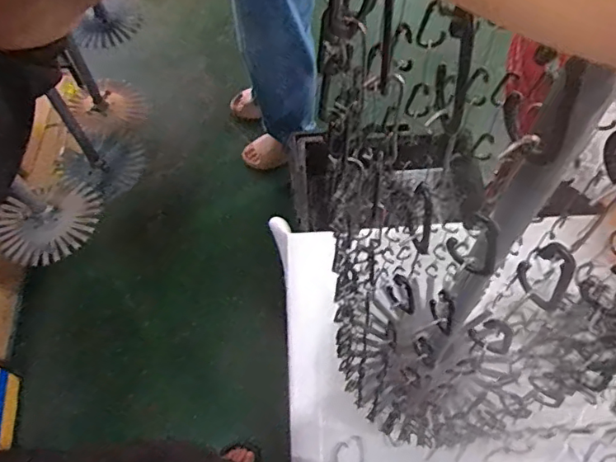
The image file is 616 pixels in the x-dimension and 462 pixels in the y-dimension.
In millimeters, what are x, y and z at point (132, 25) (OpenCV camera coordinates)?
(-460, -538, 1392)

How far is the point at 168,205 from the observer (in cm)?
169.8

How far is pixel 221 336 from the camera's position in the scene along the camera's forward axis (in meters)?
1.640

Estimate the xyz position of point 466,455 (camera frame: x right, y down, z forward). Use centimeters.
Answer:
(21.2, 30.1, 72.8)

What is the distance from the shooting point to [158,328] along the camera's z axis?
1.615 metres

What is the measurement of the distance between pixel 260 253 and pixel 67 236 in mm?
718

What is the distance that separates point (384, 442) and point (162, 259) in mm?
1081

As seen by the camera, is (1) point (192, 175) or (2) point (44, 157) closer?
(2) point (44, 157)

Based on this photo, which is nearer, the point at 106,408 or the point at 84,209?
the point at 84,209

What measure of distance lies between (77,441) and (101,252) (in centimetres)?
55.3

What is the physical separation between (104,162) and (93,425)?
78.6 centimetres

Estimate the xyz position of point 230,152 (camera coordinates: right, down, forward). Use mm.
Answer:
(-250, -254, 1723)

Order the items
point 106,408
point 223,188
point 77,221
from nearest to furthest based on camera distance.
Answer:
1. point 77,221
2. point 106,408
3. point 223,188

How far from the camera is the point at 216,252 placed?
1.662 meters

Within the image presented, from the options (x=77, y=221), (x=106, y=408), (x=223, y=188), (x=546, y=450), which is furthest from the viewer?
(x=223, y=188)

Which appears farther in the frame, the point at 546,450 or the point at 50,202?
the point at 50,202

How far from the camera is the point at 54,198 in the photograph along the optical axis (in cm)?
108.9

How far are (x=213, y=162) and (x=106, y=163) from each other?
1.606 ft

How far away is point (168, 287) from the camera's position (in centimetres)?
163.7

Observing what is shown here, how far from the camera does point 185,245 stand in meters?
1.662

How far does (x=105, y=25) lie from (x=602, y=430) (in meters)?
1.332

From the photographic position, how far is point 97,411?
5.065 feet

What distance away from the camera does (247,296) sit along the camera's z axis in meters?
1.662
